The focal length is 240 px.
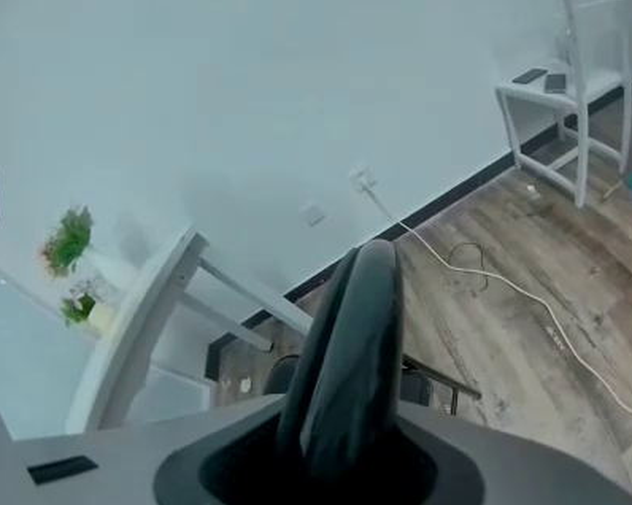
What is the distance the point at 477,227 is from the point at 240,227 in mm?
1020

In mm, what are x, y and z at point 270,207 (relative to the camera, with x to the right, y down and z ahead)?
(-189, -190, 988)

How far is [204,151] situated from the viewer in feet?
2.673

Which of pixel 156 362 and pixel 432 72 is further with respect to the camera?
pixel 156 362

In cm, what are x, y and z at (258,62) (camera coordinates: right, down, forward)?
(-18.8, -61.4, 66.3)

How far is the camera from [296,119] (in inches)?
31.41

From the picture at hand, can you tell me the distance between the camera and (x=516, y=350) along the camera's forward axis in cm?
56.0

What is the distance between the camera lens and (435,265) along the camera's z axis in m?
0.925

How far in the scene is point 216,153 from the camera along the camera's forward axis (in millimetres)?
827

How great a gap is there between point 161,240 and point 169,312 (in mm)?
708

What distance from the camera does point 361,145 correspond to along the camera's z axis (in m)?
0.874

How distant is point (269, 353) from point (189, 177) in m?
0.925

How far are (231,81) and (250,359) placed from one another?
129.8cm

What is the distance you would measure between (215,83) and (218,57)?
0.272 ft

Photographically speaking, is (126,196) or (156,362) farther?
(156,362)

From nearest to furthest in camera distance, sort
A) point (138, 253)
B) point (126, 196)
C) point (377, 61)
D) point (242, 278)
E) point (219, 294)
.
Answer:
point (242, 278) → point (377, 61) → point (126, 196) → point (138, 253) → point (219, 294)

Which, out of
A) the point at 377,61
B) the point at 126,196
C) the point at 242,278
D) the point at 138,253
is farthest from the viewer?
the point at 138,253

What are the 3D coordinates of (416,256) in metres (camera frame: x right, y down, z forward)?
(0.447, 0.014, 1.014)

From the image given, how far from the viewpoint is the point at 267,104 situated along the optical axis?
0.751 m

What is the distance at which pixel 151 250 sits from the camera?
103.0cm

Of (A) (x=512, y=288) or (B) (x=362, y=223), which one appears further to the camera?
(B) (x=362, y=223)

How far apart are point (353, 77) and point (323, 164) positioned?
33.2 cm

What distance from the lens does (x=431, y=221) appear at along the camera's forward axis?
108.1 centimetres
